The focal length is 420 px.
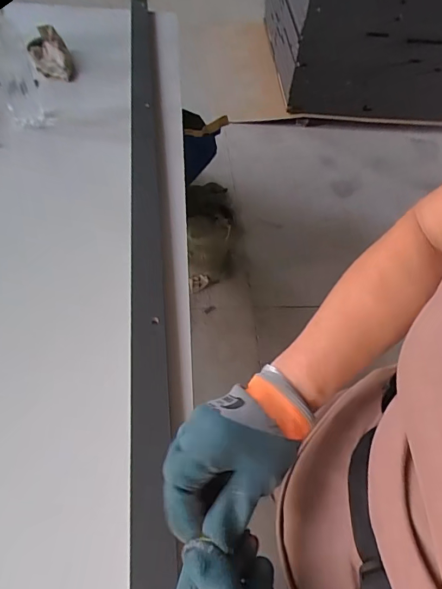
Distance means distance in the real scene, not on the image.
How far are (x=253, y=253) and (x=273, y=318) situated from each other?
26.5cm

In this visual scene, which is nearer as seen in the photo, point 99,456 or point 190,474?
point 190,474

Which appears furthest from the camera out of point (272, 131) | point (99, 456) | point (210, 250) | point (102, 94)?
point (272, 131)

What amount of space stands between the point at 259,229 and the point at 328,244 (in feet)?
1.674

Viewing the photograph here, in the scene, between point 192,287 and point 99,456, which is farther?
point 192,287

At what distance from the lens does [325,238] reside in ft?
6.630

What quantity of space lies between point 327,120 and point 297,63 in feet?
1.420

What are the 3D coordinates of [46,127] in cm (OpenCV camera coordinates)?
(-34.7, -33.4, 84.2)

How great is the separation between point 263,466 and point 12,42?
32.54 inches

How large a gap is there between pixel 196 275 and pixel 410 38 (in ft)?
5.793

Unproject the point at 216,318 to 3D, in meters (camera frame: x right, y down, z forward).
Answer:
(-0.017, 0.087, 1.526)

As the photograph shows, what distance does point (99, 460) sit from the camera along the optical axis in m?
0.803

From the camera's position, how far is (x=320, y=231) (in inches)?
79.51

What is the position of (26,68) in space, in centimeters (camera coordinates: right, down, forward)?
(-37.2, -43.5, 80.9)

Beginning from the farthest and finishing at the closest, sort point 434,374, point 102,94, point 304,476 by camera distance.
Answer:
point 102,94, point 304,476, point 434,374

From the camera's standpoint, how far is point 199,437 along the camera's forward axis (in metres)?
0.307

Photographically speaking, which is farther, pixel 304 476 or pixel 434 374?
pixel 304 476

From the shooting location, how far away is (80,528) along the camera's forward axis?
2.539 feet

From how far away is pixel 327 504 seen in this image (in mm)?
343

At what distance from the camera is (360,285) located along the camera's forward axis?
0.375m

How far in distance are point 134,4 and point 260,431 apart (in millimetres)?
1154

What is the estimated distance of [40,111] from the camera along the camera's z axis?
85.4 cm

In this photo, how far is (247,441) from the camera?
313 mm
